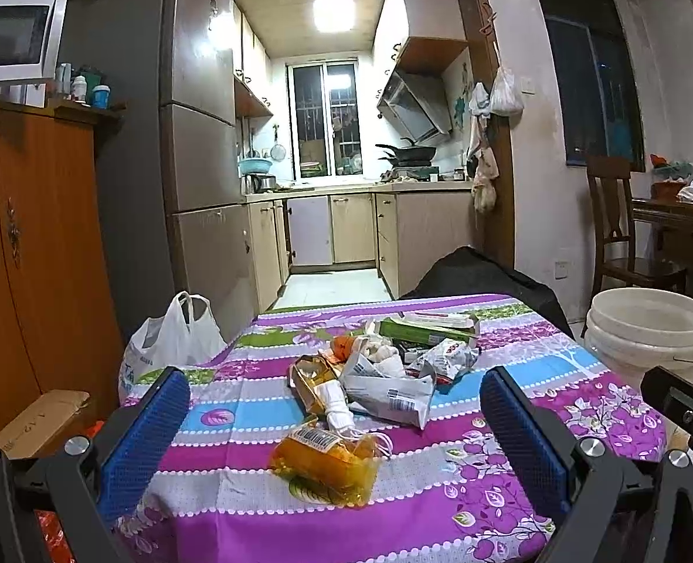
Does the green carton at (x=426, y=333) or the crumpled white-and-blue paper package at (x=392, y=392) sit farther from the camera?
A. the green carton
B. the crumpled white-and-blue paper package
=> A
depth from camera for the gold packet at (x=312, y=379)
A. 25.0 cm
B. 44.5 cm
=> B
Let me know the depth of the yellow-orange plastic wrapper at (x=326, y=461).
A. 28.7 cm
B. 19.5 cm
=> A
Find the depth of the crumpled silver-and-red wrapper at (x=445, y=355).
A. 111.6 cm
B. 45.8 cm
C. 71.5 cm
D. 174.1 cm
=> B
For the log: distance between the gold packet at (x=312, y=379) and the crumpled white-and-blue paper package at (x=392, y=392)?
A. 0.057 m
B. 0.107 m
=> B
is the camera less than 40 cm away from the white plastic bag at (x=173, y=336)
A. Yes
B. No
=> B
